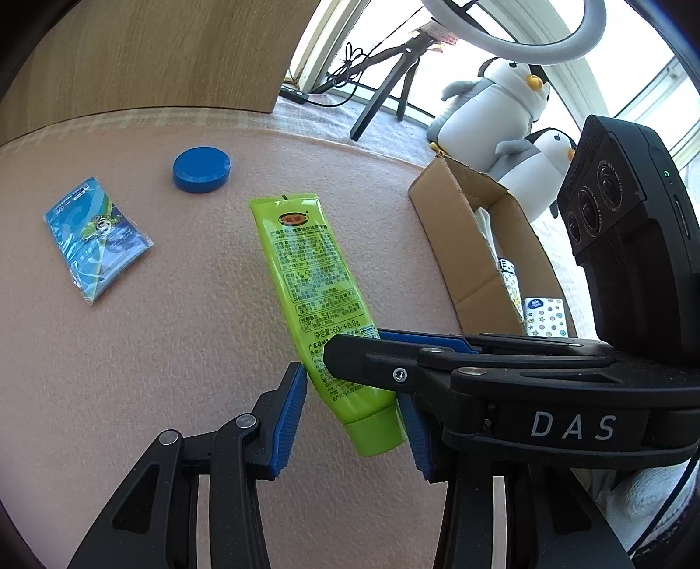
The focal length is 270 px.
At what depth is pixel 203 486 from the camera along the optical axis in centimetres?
10.2

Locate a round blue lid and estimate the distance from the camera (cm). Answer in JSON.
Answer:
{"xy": [201, 168], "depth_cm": 17.0}

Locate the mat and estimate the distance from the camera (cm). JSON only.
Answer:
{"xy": [131, 372], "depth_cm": 10.8}

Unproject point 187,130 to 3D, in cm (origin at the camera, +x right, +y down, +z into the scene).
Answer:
(-16.6, -17.0, 19.5)

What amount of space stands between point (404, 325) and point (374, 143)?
265 millimetres

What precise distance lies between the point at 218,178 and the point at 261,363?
0.469 feet

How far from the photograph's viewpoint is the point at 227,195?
18.5cm

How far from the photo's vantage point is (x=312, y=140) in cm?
26.2

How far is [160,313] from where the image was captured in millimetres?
130

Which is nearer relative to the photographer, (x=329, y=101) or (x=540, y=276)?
(x=540, y=276)

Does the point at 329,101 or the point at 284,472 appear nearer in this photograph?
the point at 284,472

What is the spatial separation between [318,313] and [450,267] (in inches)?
6.44

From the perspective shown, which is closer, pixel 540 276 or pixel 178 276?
pixel 178 276

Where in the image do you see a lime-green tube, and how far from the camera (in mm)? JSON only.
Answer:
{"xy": [306, 271], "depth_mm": 134}

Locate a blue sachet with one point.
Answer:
(96, 238)

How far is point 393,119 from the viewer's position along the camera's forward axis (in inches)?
16.30

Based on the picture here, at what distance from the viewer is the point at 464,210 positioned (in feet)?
0.724

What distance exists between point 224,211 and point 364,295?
12.5cm

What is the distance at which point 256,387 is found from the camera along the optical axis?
5.53 inches

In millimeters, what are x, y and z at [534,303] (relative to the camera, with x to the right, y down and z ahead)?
(220, 6, 271)

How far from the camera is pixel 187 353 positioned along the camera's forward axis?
0.130 metres
